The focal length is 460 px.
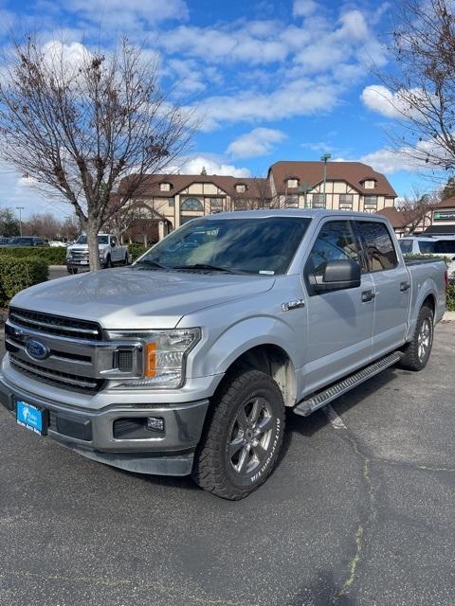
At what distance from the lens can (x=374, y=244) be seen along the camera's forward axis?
475cm

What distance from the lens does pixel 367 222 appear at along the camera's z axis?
15.5 feet

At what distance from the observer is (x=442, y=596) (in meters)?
2.21

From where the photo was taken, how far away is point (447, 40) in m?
7.76

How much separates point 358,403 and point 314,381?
1.40 m

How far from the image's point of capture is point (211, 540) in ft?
8.56

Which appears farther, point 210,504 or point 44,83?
point 44,83

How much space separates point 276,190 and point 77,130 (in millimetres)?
36741

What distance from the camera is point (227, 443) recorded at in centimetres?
280

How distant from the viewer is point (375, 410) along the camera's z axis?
4.61 metres

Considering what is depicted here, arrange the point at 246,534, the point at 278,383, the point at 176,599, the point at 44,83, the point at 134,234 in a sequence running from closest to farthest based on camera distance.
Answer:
the point at 176,599 → the point at 246,534 → the point at 278,383 → the point at 44,83 → the point at 134,234

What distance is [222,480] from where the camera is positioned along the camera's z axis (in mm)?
2805

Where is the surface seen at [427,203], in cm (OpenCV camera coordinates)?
(1993, -999, 4628)

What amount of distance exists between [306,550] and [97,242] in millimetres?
9712

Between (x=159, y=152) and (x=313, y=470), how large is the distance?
8039 mm

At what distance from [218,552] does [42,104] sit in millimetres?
8865

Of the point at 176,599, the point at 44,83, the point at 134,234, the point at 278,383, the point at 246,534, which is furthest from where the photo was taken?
the point at 134,234

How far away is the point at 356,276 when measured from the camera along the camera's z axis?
3391 mm

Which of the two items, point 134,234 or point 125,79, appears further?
point 134,234

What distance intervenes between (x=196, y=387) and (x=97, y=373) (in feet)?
1.81

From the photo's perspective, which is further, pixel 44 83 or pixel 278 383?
pixel 44 83

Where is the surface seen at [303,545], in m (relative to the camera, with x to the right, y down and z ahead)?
(0.42, 1.34, 2.56)

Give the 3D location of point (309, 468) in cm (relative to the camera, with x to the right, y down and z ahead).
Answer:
(61, 122, 342)
